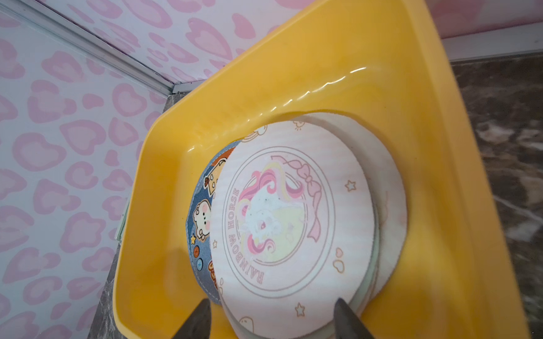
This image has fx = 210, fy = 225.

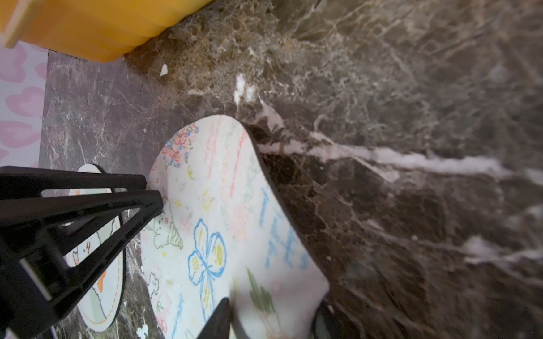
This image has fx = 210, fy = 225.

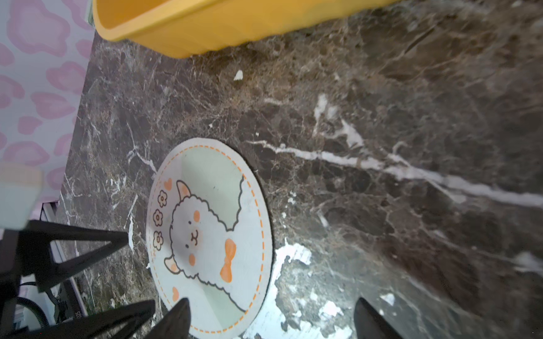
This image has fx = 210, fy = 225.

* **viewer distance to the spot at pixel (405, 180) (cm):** 11.9
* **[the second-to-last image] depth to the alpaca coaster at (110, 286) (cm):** 21.3
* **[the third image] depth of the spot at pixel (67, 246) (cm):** 39.7
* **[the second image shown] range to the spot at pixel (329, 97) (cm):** 9.6
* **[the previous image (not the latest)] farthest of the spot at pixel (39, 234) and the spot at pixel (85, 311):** spot at pixel (85, 311)
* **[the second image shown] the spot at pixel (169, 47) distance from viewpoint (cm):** 16.2
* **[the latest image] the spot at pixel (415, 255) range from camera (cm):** 11.6
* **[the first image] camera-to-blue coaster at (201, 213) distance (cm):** 28.0
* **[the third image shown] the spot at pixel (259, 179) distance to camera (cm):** 17.1
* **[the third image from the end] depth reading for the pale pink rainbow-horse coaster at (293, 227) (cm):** 17.7
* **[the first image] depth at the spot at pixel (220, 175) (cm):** 25.2
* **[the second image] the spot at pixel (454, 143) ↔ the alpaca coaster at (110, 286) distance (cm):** 29.6
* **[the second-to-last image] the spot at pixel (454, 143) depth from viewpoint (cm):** 7.3
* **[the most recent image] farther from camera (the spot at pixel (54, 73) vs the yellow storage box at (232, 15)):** spot at pixel (54, 73)
